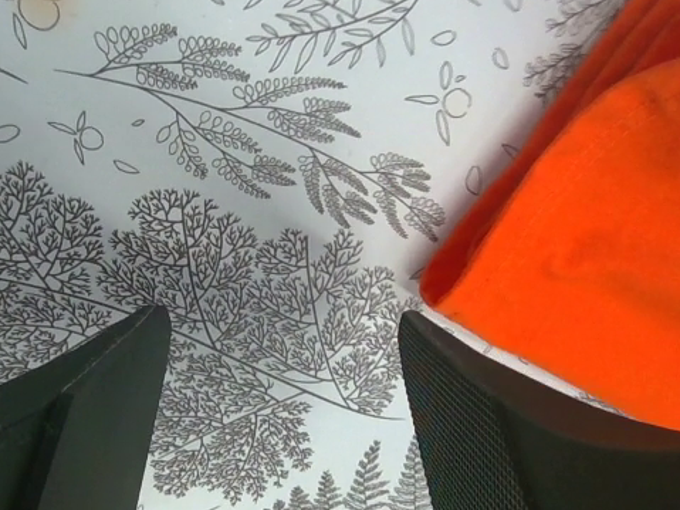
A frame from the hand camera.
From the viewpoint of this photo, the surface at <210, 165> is 14 centimetres away.
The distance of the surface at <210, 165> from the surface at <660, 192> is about 14 centimetres.
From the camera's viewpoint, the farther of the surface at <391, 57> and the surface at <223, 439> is the surface at <223, 439>.
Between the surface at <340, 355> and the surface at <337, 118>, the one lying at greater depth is the surface at <340, 355>.
